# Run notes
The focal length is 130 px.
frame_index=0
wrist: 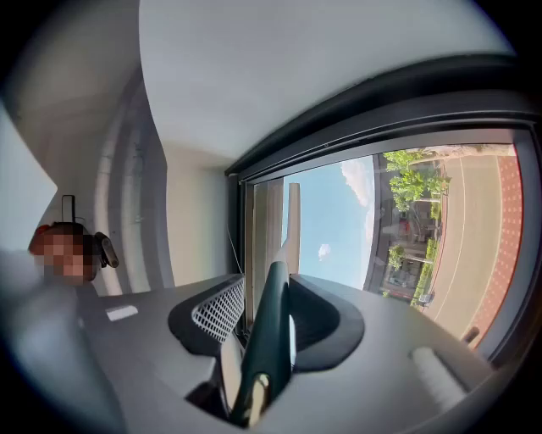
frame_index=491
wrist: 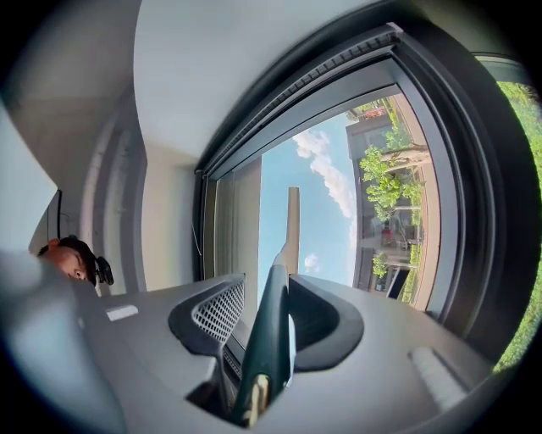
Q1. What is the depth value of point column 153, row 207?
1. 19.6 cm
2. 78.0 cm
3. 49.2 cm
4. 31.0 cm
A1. 3

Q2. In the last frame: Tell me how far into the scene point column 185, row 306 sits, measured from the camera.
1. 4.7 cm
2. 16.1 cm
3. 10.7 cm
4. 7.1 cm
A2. 1

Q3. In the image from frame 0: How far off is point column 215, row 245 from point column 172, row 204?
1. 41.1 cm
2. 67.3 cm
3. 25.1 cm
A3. 3

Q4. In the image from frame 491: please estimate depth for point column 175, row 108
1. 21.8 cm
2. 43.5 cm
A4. 1

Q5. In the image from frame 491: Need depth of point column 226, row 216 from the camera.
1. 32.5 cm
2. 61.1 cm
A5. 2

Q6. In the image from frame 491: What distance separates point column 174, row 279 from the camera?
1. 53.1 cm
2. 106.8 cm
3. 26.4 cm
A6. 1

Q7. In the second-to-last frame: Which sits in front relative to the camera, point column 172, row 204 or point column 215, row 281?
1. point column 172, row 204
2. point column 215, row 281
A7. 2

